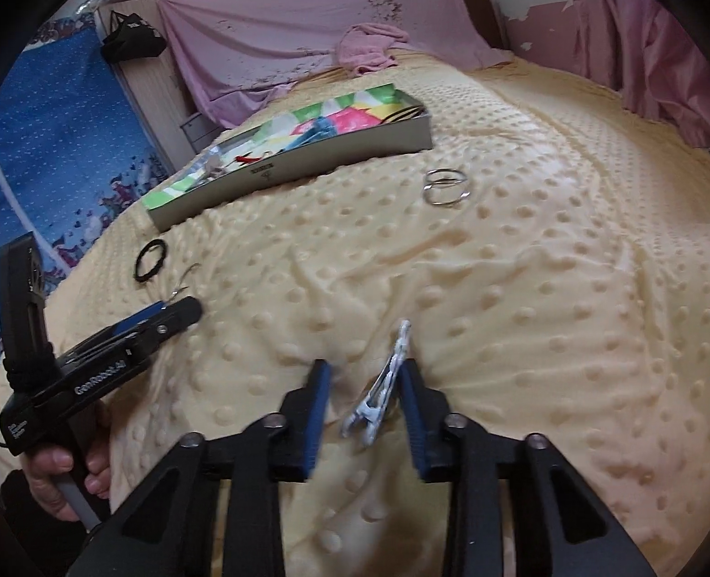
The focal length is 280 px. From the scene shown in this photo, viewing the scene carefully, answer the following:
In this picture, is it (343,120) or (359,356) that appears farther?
(343,120)

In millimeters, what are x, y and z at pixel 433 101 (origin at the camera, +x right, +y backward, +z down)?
(123, -360, -298)

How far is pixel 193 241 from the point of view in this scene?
228 millimetres

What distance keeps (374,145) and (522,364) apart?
8.46 inches

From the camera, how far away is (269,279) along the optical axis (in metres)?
0.15

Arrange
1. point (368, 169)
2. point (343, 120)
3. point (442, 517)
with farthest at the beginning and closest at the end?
point (343, 120) > point (368, 169) > point (442, 517)

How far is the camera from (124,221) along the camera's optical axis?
375 millimetres

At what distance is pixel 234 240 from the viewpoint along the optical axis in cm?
19.9

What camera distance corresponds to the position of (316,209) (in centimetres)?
19.2

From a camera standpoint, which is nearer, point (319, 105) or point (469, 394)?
point (469, 394)

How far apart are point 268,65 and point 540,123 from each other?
1.35 m

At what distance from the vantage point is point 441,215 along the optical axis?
0.513ft

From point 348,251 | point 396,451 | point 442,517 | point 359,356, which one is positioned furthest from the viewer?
point 348,251

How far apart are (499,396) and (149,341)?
164 mm

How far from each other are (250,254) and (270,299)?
0.06 meters

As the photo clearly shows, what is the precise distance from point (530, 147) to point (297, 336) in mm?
250

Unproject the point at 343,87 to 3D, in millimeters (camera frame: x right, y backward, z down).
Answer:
(-40, -709, -622)

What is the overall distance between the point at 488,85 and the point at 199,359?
3.177 feet

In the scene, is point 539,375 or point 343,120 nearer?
point 539,375

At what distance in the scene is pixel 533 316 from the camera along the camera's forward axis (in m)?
0.10

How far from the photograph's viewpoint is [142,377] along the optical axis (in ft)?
0.46

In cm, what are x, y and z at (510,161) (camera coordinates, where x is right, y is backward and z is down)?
(11.9, -17.7, -9.9)

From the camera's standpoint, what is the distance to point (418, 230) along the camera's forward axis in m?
0.15
